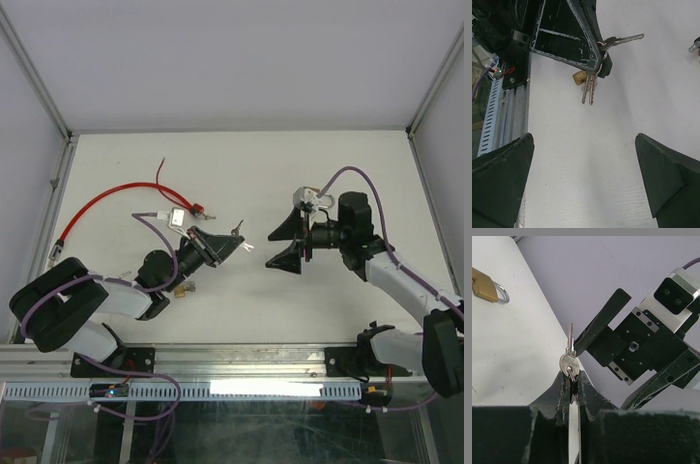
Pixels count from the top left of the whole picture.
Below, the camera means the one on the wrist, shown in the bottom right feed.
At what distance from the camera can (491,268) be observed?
0.460 metres

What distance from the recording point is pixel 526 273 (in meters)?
0.654

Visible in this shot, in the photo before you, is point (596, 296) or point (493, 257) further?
point (596, 296)

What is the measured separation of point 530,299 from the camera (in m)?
0.579

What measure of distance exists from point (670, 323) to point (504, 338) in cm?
30.4

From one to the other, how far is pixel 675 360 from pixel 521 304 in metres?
0.424

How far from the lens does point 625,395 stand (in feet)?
2.528

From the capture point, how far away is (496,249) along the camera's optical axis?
53.2 cm

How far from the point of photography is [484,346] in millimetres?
313

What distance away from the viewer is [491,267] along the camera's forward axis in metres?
0.459

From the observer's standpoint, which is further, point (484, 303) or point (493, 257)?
point (493, 257)

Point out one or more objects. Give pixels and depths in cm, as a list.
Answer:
- small brass padlock (486,283): 37.7 cm
- small silver metal key (570,347): 13.3 cm

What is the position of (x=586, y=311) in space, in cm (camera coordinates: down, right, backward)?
(-15.1, 0.2, -73.8)

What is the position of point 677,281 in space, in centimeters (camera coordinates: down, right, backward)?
(-7.9, 10.4, -21.9)

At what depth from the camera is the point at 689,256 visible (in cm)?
63.8

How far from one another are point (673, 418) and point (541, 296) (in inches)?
27.86

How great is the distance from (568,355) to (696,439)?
10.1cm

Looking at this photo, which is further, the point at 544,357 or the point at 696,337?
the point at 696,337
